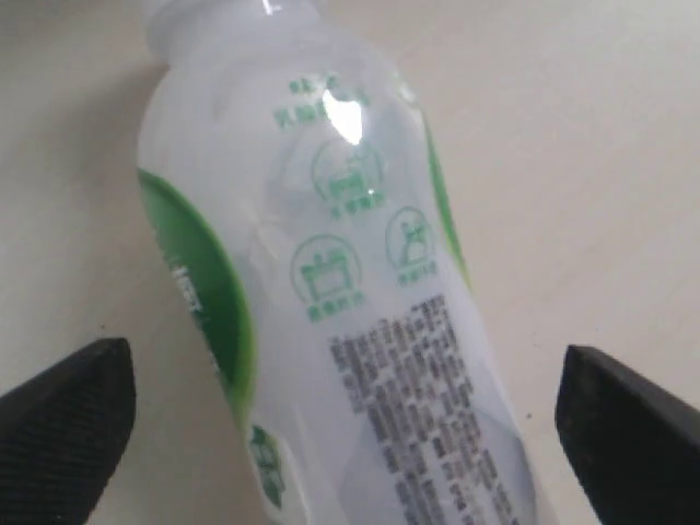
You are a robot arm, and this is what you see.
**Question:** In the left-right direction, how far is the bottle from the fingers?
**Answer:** 1.1 centimetres to the left

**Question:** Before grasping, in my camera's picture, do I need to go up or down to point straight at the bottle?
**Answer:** up

